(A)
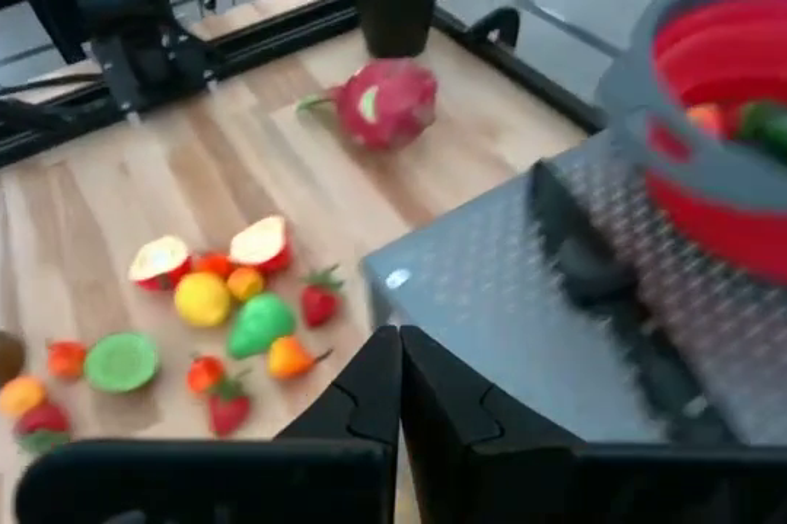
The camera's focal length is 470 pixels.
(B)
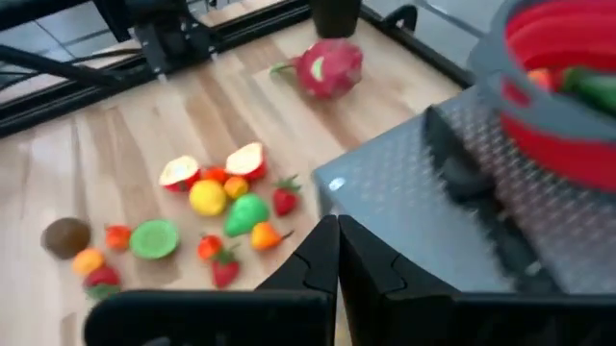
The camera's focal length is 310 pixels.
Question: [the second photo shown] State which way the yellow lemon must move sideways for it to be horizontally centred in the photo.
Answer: Right

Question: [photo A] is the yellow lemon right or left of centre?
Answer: Left

